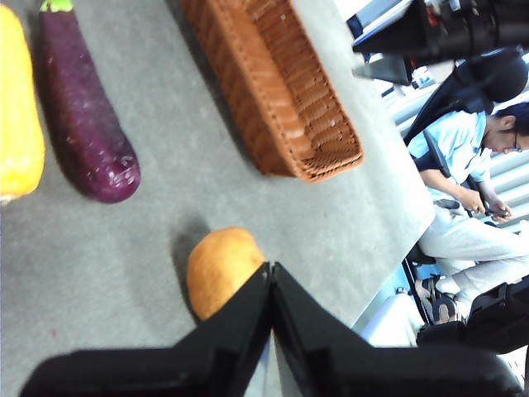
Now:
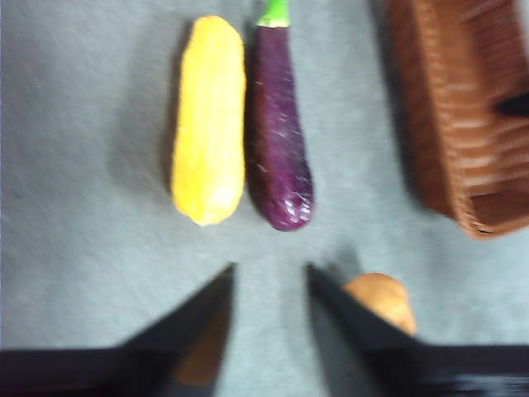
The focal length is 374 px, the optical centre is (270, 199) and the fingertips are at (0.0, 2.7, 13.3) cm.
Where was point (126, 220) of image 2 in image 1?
out of view
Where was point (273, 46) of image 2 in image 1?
[59, 28]
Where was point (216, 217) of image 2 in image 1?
[16, 186]
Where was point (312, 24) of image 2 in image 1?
[108, 19]
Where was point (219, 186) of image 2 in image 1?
[12, 152]
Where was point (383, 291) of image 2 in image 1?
[229, 237]
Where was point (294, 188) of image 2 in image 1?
[111, 153]
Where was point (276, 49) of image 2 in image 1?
[64, 30]
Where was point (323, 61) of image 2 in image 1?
[128, 52]
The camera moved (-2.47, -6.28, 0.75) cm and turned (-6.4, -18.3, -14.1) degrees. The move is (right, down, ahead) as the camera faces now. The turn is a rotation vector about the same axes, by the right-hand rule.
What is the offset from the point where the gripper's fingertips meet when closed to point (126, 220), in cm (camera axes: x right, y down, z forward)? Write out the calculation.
In image 1: out of view, so can't triangulate
Depth by eye ~ 21.5 cm
Right of the camera = (x - centre x) * depth / focal length = (126 - 270) * 21.5 / 374 = -8.3 cm
Down from the camera = (y - centre y) * depth / focal length = (220 - 199) * 21.5 / 374 = 1.2 cm
Offset = (right, down, depth) - fingertips = (-8.3, 1.2, 21.5) - (0.0, 2.7, 13.3) = (-8.3, -1.5, 8.2) cm
Between the fingers? no
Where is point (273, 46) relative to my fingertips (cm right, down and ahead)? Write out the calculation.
In image 1: (59, 28)
Lens distortion: small
Without the rotation = (59, 28) rotated by (6.4, 18.3, 14.1) degrees = (236, -36)
Disparity in y = -36 - 46 = -82 px
Pixels from centre = -36 - 199 = -235 px
Depth = (focal length * move down - pixels from centre * move ahead) / disparity = (374 * (-6.28) - (-235) * 0.75) / (-82) = (-2348.72 - (-176.25)) / (-82) = -2172.47 / (-82) = 26.5 cm
Right of the camera = (x - centre x) * depth / focal length = (273 - 270) * 26.5 / 374 = 0.2 cm
Down from the camera = (y - centre y) * depth / focal length = (46 - 199) * 26.5 / 374 = -10.8 cm
Offset = (right, down, depth) - fingertips = (0.2, -10.8, 26.5) - (0.0, 2.7, 13.3) = (0.2, -13.5, 13.2) cm
Between the fingers? no
